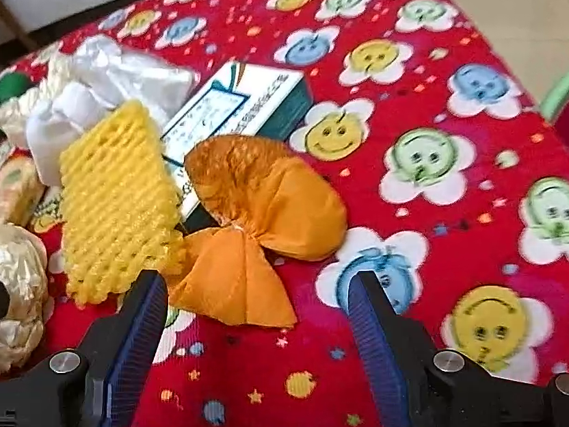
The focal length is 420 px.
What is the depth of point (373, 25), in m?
0.228
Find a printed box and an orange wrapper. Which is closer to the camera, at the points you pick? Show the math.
Printed box: pixel (236, 113), depth ≈ 18.5 cm
Orange wrapper: pixel (264, 202), depth ≈ 14.0 cm
Depths: 14.0 < 18.5
Closer: orange wrapper
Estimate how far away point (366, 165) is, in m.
0.166
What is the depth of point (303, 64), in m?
0.224
